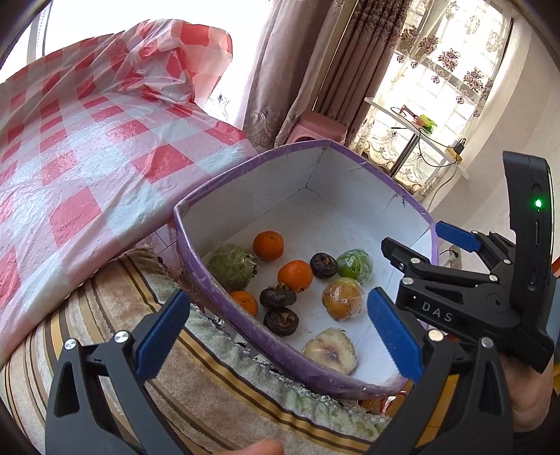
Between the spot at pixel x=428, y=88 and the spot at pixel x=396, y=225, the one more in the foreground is the spot at pixel x=396, y=225.
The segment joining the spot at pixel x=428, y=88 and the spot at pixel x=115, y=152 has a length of 79.0 inches.
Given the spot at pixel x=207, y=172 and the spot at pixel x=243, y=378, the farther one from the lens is the spot at pixel x=207, y=172.
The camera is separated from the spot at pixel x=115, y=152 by 7.6 inches.
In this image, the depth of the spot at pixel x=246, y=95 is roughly 37.0 inches.
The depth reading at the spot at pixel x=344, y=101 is 48.6 inches.
